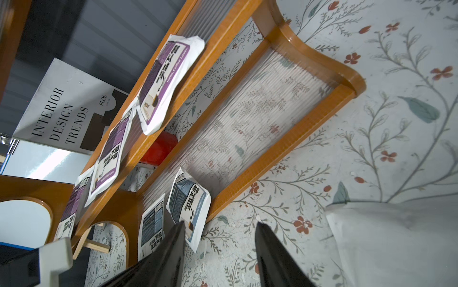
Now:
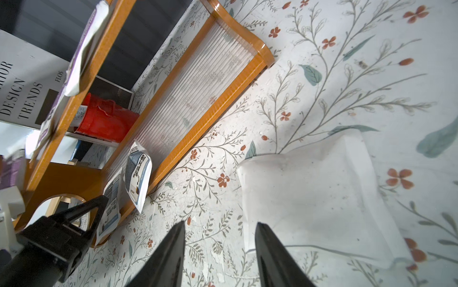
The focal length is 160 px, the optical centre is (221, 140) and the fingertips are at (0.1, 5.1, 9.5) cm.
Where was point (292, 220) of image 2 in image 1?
out of view
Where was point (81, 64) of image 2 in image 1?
[170, 102]
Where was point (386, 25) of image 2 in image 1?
out of view
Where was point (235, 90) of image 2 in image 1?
[316, 123]
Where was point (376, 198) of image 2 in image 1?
out of view
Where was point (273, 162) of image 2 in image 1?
[388, 216]
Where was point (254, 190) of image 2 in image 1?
[363, 249]
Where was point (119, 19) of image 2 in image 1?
[215, 54]
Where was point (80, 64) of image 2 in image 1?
[168, 102]
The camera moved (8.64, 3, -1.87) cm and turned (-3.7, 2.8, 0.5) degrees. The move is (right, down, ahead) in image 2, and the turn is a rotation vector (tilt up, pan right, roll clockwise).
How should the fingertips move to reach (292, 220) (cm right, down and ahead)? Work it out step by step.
Match in image 1: out of view, so can't triangulate
Estimated depth ~ 15.6 cm
Right of the camera ~ 6.9 cm
Down from the camera ~ 7.2 cm
From the fingertips = (right, down, depth) - fingertips = (6.9, 7.2, 15.6) - (0.1, 5.1, 9.5) = (6.8, 2.1, 6.1) cm
If I closed now, would that point be between the fingertips? no
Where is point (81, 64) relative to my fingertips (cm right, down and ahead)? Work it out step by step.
Match in image 1: (170, 102)
Lens distortion: small
Without the rotation = (170, 102) rotated by (3.7, -2.8, -0.5) degrees = (160, 91)
Disparity in x = 160 - 81 = 79 px
Pixels from centre = 160 - 221 = -61 px
Depth = (focal length * move right - pixels from centre * move ahead) / disparity = (160 * 8.64 - (-61) * (-1.87)) / 79 = (1382.4 - 114.07) / 79 = 1268.33 / 79 = 16.1 cm
Right of the camera ~ -14.1 cm
Down from the camera ~ -7.1 cm
From the fingertips = (right, down, depth) - fingertips = (-14.1, -7.1, 16.1) - (0.1, 5.1, 9.5) = (-14.2, -12.2, 6.6) cm
If I closed now, would that point be between the fingertips? no
